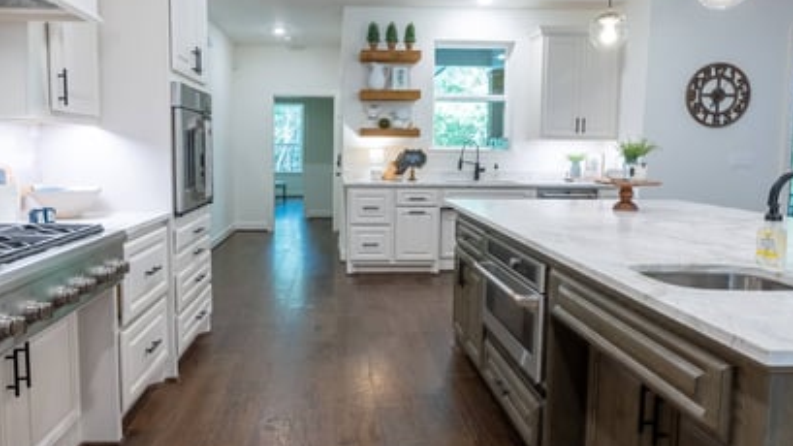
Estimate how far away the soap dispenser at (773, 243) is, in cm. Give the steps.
Edge pixels: (772, 220), (770, 267)
True size: about 12.3 cm
Size in pixels = sqrt((772 - 770)^2 + (267 - 220)^2) = 47 px
Focal length: about 540 px
Depth = focal length * true size / size in pixels = 540 * 12.3 / 47 = 141.3 cm
